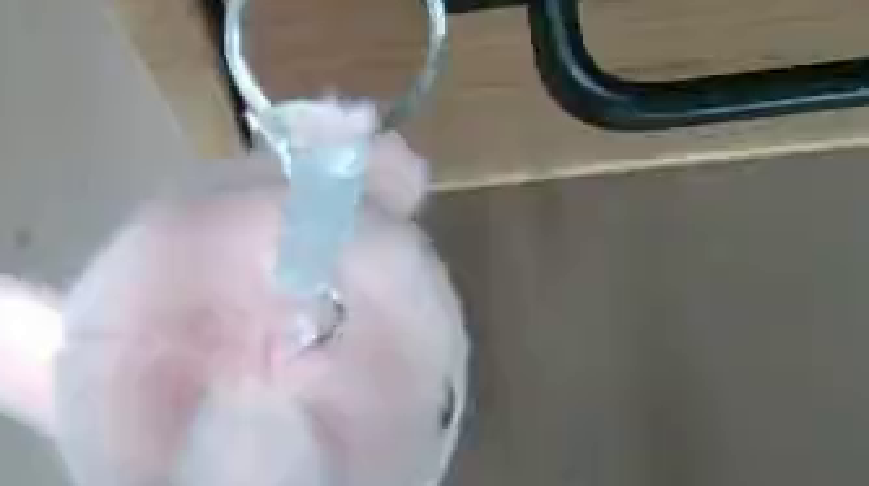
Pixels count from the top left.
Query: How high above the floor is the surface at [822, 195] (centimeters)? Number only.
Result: 0.0
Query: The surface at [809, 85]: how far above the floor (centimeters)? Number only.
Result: 25.5
